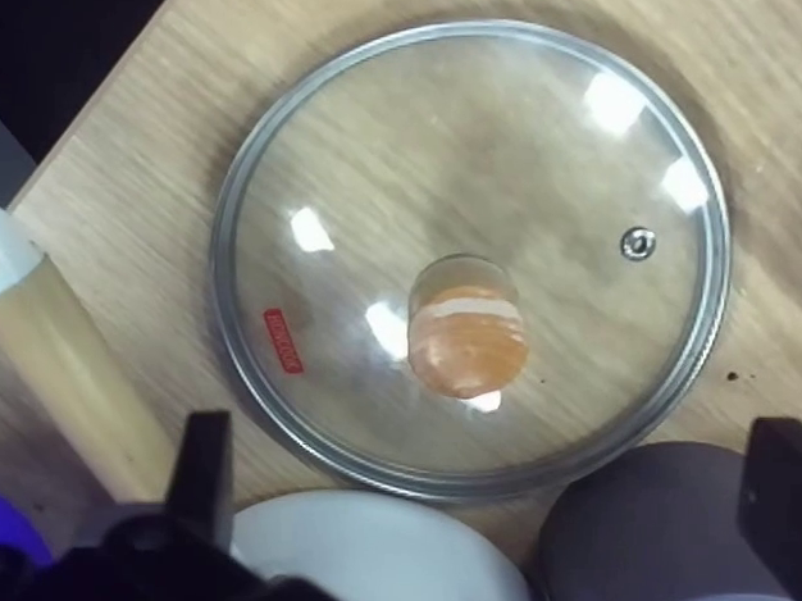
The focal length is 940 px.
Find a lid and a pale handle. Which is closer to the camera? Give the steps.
Lid: at (469, 237), depth ~ 32.8 cm
Pale handle: at (31, 312), depth ~ 25.3 cm
Comparison: 25.3 < 32.8
Closer: pale handle
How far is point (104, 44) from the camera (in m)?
1.099
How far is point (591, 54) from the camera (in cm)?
29.7
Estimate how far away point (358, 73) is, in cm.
31.0
